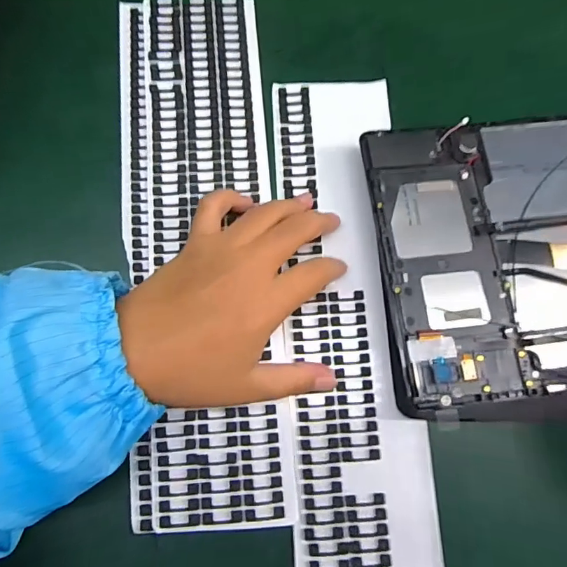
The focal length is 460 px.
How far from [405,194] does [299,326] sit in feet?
0.301

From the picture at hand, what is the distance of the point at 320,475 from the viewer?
0.242 m

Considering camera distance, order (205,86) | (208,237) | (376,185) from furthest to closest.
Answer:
1. (205,86)
2. (376,185)
3. (208,237)

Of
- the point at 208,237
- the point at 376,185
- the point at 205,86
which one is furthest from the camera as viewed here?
the point at 205,86

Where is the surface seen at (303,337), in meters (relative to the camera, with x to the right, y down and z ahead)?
(0.010, 0.029, 0.256)

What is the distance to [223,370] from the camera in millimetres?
213

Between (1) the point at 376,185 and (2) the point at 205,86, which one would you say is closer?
(1) the point at 376,185

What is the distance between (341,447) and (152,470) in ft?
0.318

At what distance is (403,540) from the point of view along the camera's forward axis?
0.782 feet

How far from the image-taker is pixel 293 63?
0.293 meters

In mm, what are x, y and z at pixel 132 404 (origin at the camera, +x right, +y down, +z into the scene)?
(-65, 52, 198)

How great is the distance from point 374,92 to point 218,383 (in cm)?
20.3

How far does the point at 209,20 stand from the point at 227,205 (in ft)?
0.455

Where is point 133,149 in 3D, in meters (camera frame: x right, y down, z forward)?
(-0.091, -0.081, 0.269)

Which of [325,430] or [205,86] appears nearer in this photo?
[325,430]

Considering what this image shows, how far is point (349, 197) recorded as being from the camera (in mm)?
276

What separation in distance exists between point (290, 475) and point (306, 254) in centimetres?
11.8

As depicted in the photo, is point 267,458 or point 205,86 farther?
point 205,86

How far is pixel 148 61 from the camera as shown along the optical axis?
0.917ft

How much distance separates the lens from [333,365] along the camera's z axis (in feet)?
0.833

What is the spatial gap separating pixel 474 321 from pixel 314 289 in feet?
0.271

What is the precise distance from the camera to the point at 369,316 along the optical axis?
0.261 m

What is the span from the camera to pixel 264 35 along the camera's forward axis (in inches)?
11.70
